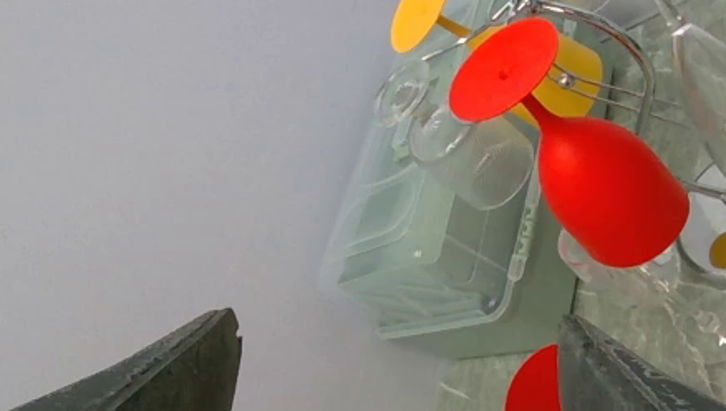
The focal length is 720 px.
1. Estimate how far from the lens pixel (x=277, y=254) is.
Roughly 79.9 centimetres.
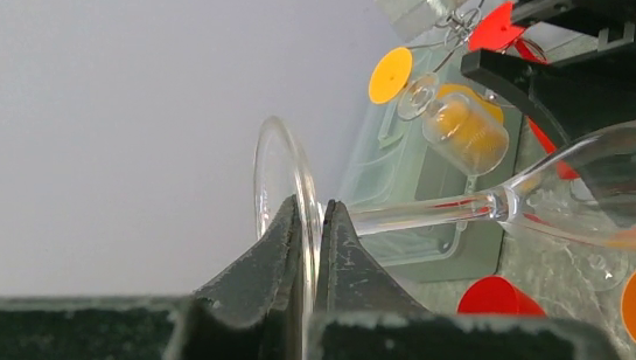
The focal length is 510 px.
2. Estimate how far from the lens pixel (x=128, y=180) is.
Roughly 72.4 centimetres.
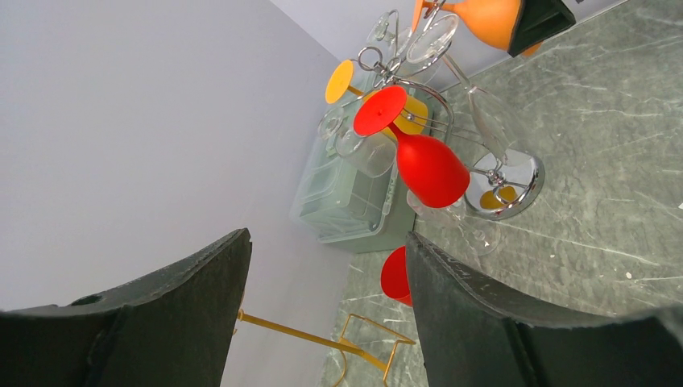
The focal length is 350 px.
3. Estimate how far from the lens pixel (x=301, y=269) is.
Roughly 80.7 centimetres.
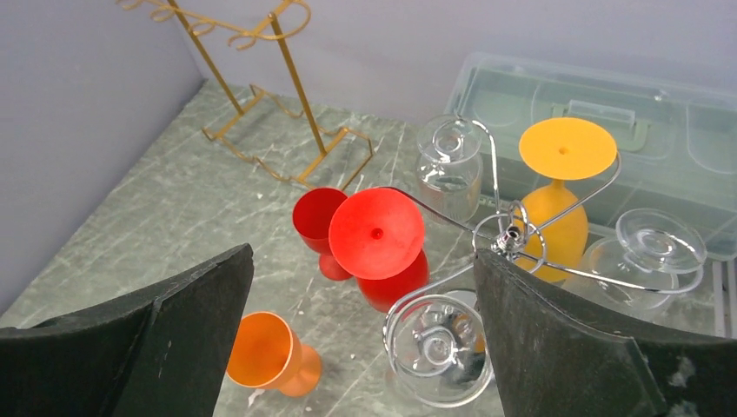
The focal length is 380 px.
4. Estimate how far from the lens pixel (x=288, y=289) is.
Roughly 64.1 centimetres.
